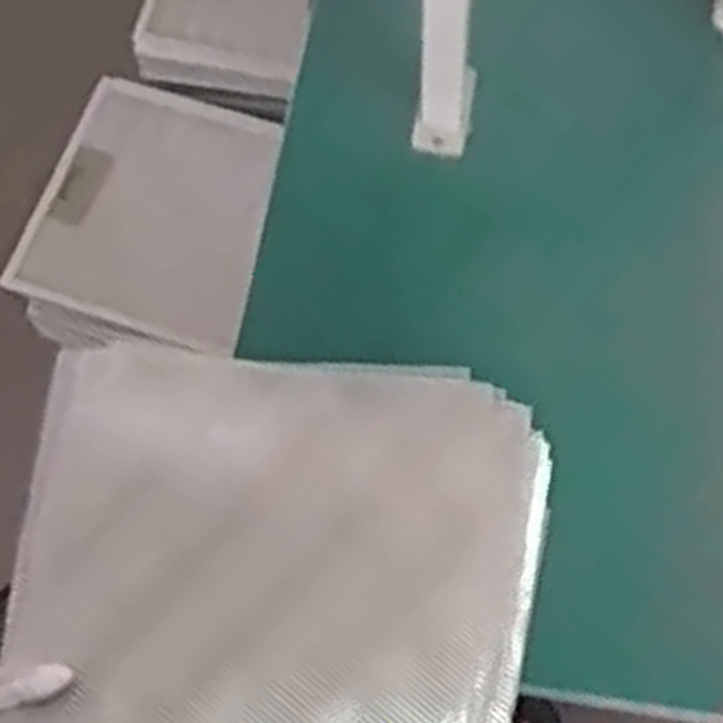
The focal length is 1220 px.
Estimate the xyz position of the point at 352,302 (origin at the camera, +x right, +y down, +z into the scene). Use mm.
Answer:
(-8, -53, 1117)

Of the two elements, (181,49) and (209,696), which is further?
(181,49)

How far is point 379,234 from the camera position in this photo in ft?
3.597

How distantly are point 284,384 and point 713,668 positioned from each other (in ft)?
1.716

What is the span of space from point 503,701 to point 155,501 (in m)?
0.246

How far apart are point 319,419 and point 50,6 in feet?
4.549

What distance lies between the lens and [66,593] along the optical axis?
730 mm

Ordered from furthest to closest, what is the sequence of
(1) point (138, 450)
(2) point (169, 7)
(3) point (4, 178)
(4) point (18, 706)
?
(3) point (4, 178) > (2) point (169, 7) > (1) point (138, 450) > (4) point (18, 706)

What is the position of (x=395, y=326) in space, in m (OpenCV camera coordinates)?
(0.031, -0.032, 1.128)

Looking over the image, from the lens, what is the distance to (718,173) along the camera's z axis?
3.505 feet

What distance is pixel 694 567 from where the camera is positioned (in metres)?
1.102

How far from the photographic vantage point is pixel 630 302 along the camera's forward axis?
1113 mm

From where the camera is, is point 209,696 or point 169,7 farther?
point 169,7

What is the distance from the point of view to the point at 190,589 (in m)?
0.729

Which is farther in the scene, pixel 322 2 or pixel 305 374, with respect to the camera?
pixel 322 2

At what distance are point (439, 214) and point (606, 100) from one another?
0.573ft

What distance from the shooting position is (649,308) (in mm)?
1110

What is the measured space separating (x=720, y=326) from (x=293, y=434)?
49.0cm

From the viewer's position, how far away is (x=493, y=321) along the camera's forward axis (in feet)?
3.702

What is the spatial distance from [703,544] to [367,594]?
0.489 metres

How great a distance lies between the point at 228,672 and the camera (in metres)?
0.712

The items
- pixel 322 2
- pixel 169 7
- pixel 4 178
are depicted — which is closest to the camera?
pixel 322 2

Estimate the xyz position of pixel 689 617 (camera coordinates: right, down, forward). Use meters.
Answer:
(0.303, 0.236, 1.097)
